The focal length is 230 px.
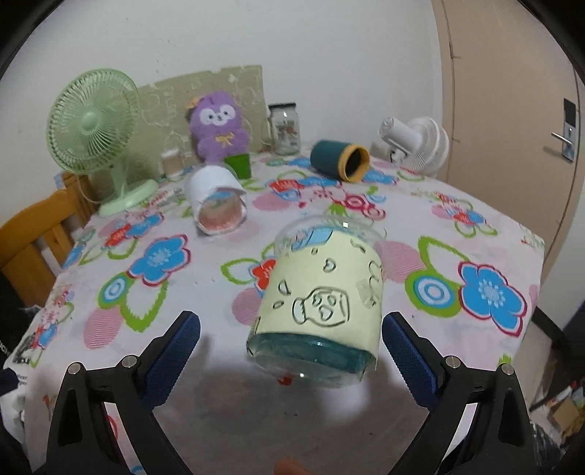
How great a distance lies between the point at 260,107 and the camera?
578 mm

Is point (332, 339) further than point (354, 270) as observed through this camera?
No

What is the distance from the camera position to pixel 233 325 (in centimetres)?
15.4

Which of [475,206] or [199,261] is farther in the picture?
[475,206]

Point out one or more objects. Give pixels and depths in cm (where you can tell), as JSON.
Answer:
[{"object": "white-sleeved cup", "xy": [217, 204], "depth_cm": 23.9}, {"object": "flowered tablecloth", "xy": [420, 204], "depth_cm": 28.0}, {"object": "green fan", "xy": [95, 135]}]

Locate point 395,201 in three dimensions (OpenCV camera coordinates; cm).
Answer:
(14.8, -6.8, 29.0)

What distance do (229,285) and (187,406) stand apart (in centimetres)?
10.8

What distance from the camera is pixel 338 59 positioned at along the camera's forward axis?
575 mm

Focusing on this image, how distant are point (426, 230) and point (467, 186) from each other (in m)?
1.149

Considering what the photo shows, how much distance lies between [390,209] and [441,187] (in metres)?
0.169

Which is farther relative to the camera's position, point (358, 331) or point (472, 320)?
point (472, 320)

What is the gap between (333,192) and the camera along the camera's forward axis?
1.068ft

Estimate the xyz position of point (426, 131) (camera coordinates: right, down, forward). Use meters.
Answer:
(0.512, -0.448, 0.648)

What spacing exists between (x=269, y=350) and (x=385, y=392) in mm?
76

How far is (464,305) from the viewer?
0.457 feet

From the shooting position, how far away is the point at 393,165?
1.447 feet

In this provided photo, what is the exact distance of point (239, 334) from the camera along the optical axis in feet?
0.482

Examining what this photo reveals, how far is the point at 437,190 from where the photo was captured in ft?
1.056
